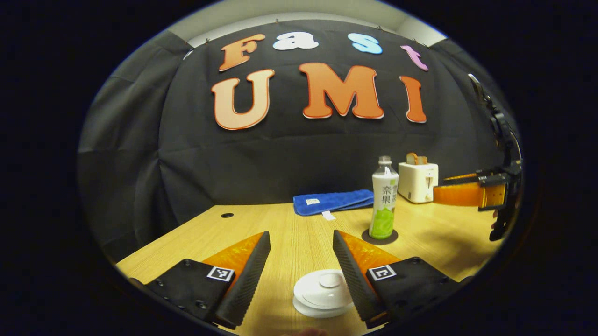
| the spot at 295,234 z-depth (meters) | 0.403 |
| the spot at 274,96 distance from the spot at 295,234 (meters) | 0.616 |
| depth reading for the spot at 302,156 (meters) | 0.630 |
